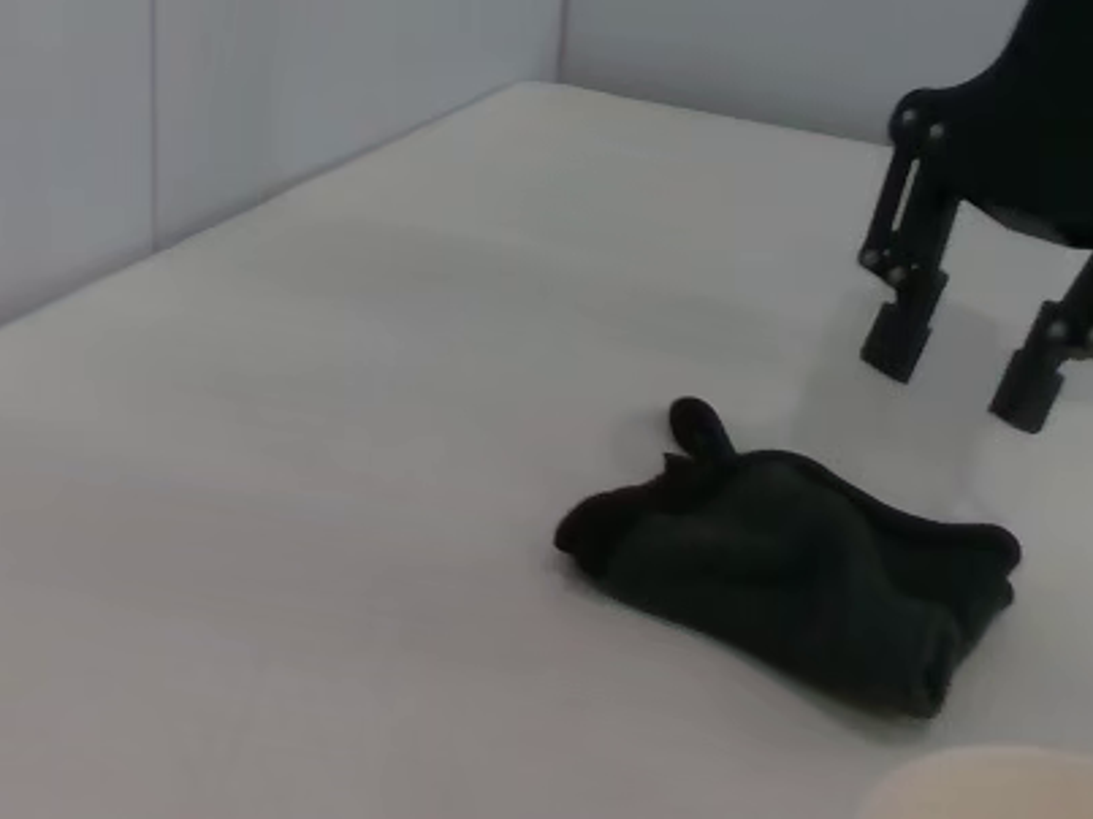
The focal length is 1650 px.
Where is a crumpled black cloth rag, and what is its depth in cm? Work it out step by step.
Pixel: (790, 570)
Endpoints: (621, 489), (981, 640)
Apparent size = sqrt((981 - 621)^2 + (640 - 489)^2) = 390 px
Real size: about 11.3 cm
Depth = focal length * real size / apparent size = 1650 * 11.3 / 390 = 47.8 cm
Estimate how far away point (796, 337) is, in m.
0.672
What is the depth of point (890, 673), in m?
0.442
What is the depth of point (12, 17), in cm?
59.7
